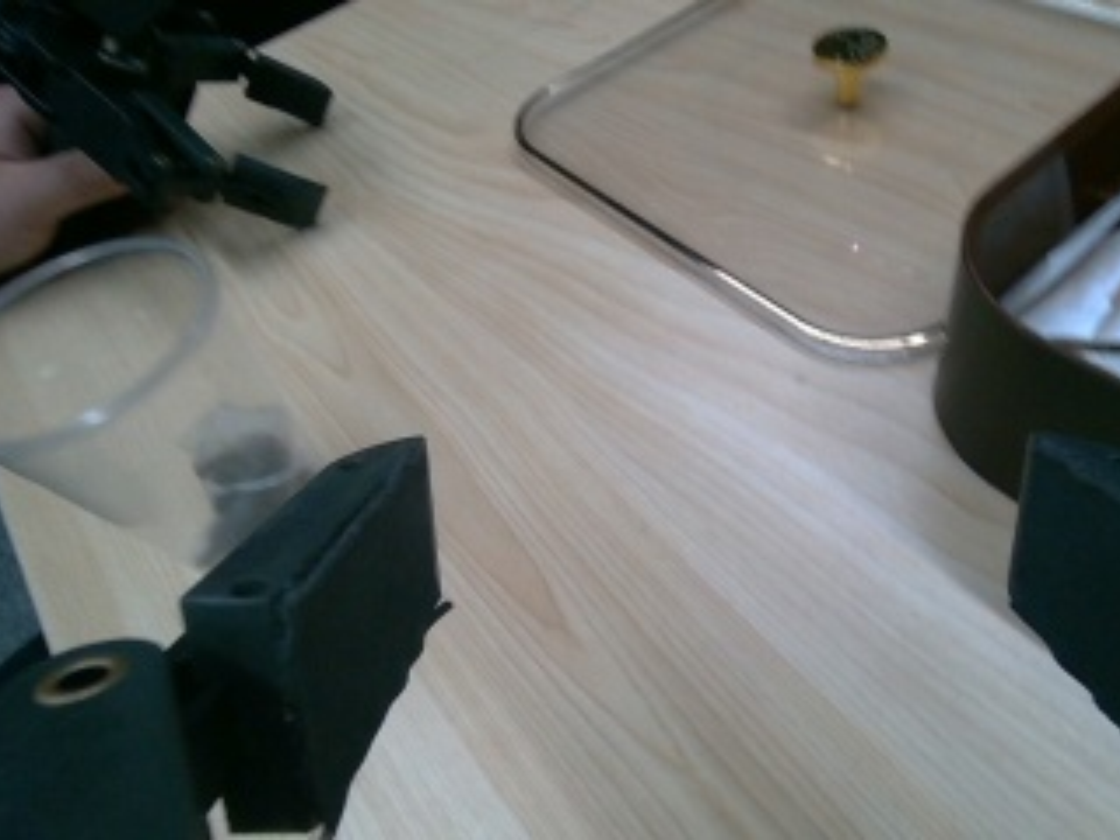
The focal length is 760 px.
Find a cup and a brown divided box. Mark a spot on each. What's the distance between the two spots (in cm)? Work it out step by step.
Cup: at (92, 386), depth ≈ 21.2 cm
Brown divided box: at (1016, 390), depth ≈ 19.0 cm
Offset in the image plane ≈ 24.9 cm
Depth offset = 21.2 - 19.0 = 2.2 cm
Straight-line distance = √(offset in the image plane² + depth offset²) = √(24.9² + 2.2²) = 25.0 cm
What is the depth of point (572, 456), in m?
0.253
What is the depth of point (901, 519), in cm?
22.1
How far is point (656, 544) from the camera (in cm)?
22.8
